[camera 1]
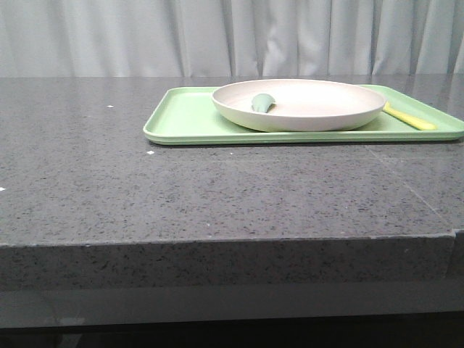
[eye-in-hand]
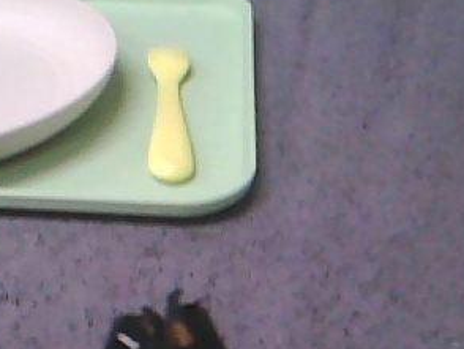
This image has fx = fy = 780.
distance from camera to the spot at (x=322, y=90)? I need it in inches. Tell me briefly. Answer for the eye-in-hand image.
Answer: Roughly 18.0 inches.
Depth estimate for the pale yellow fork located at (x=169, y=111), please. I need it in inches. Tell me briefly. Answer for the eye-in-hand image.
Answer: Estimated at 16.5 inches.
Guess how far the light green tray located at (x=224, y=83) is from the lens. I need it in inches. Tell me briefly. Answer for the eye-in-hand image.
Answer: Somewhere near 18.1 inches.
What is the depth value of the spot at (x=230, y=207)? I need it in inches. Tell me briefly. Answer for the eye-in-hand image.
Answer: The depth is 14.1 inches.
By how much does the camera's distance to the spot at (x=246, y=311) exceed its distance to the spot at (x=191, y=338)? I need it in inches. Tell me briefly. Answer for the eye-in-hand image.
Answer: Estimated 7.9 inches.
